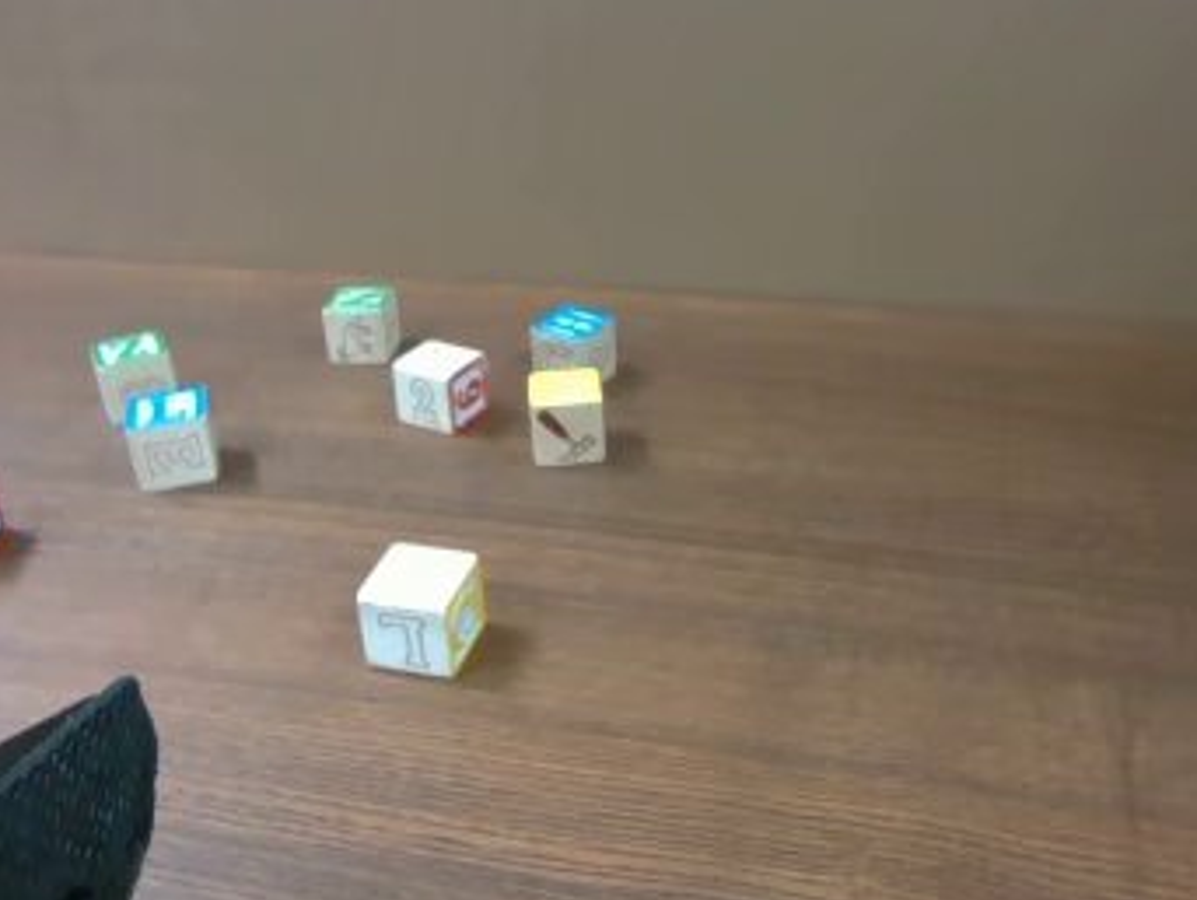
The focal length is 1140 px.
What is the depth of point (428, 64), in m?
0.62
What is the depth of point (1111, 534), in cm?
43.6
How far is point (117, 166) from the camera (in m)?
0.67
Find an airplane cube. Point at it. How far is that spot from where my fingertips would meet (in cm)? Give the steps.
Where the fingertips would meet: pixel (701, 753), depth ≈ 9.5 cm
Airplane cube: pixel (439, 372), depth ≈ 49.9 cm
Ahead = object depth − fingertip depth = 49.9 − 9.5 = 40.4 cm
Right of the fingertips ≈ -11.6 cm
Down from the fingertips ≈ -1.9 cm
Total distance = √(ahead² + right² + down²) = √(40.4² + (-11.6)² + (-1.9)²) = 42.1 cm
